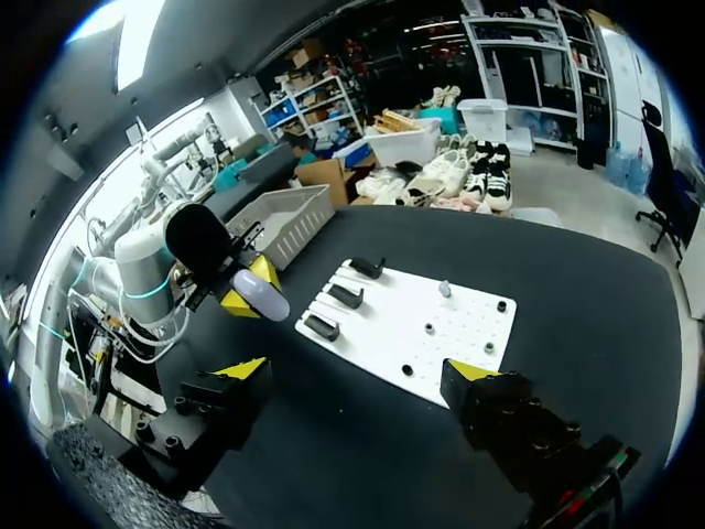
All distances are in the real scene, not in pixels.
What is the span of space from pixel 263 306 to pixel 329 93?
3.96m

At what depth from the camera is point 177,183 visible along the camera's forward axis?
209.7 centimetres

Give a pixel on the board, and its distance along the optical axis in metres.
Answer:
(463, 332), 0.261 metres

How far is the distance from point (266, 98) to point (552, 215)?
5.57 m

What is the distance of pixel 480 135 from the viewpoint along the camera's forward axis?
1.03m

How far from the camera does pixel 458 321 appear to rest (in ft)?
0.90

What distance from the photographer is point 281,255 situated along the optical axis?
19.14 inches

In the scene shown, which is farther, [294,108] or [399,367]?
[294,108]

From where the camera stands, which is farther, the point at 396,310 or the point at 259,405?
the point at 396,310

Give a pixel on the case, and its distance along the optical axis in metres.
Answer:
(260,293), 0.171 metres

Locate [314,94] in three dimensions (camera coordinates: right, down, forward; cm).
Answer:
(-68.4, -290.7, 281.4)

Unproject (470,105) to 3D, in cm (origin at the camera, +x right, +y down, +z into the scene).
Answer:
(66.6, -100.9, 96.8)

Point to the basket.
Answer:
(281, 218)

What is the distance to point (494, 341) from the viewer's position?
0.776ft

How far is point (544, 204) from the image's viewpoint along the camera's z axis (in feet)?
4.39

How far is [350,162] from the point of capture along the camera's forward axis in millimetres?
2070

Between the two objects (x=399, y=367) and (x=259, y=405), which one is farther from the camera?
(x=399, y=367)

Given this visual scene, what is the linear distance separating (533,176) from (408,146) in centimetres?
152.2

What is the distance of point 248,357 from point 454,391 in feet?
1.25

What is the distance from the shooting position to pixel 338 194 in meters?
1.61
